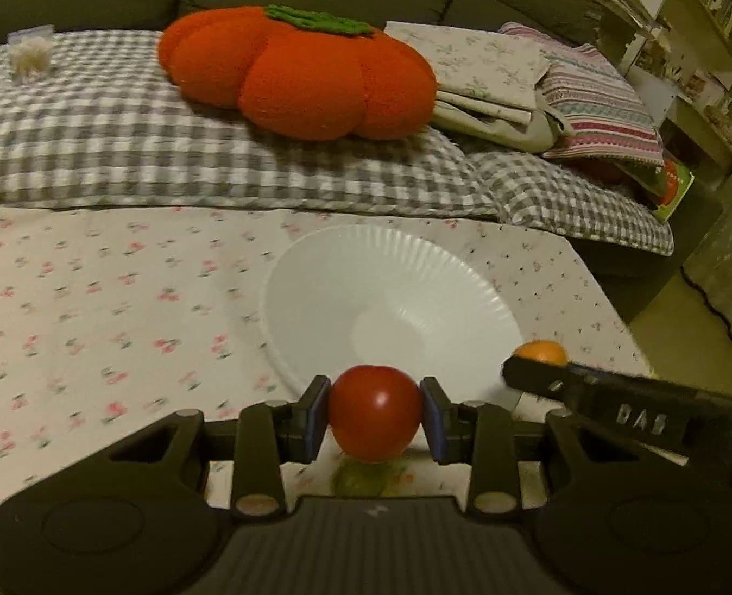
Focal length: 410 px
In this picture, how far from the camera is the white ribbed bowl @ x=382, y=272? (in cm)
Approximately 36.2 centimeters.
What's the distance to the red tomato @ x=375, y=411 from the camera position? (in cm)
Approximately 13.0 centimeters.
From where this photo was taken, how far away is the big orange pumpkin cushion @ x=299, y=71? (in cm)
Approximately 34.7 centimeters.
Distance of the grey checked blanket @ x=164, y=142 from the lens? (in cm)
Approximately 34.6 centimeters.
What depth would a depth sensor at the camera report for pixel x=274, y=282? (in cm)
Approximately 28.8 centimeters.
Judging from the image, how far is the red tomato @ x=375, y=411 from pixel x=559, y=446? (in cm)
Approximately 6.6 centimeters.
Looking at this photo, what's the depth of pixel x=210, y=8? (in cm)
Approximately 63.1 centimeters.
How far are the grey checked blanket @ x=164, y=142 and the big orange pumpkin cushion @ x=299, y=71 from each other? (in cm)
Approximately 15.1 centimeters.
